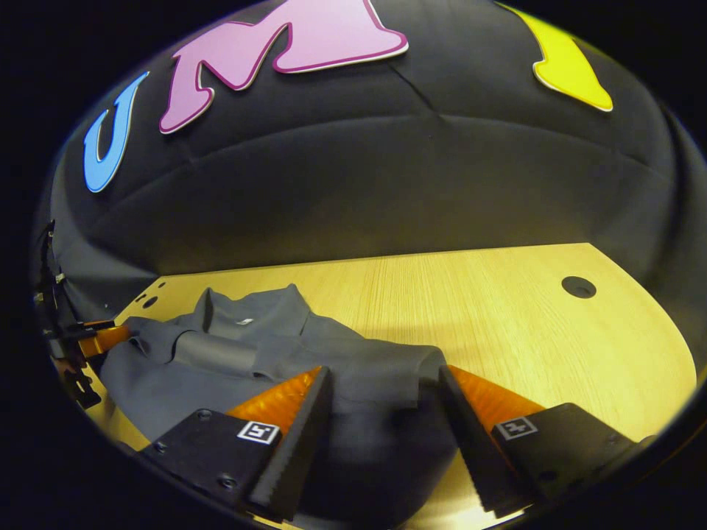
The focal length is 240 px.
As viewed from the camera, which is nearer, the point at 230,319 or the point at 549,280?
the point at 549,280

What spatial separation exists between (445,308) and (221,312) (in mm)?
317

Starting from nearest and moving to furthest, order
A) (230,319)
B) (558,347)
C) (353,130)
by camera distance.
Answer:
1. (558,347)
2. (353,130)
3. (230,319)

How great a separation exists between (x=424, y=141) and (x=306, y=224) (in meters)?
0.211

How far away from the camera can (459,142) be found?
223 millimetres

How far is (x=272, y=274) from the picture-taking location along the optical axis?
0.404 meters

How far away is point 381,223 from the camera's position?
0.330 metres

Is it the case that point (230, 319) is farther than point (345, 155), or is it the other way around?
point (230, 319)

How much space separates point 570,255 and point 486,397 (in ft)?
1.171

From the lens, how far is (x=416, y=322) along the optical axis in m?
0.236

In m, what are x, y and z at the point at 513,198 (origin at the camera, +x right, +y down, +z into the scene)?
(0.220, -0.109, 0.263)

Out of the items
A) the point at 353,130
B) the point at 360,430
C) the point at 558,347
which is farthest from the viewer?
the point at 353,130

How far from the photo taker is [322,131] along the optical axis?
0.235 metres

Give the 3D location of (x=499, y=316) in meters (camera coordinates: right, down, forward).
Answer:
(0.154, 0.061, 0.211)

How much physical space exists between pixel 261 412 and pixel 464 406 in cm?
9.3

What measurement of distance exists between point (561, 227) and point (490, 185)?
173 millimetres

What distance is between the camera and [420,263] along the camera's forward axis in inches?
13.51

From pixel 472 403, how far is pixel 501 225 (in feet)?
1.014

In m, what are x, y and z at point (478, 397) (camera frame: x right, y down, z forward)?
(0.058, 0.073, 0.085)

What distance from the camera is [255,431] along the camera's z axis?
0.199 feet

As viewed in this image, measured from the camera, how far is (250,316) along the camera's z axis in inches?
11.68

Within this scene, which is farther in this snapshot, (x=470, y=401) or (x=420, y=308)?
(x=420, y=308)

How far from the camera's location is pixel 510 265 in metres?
0.286
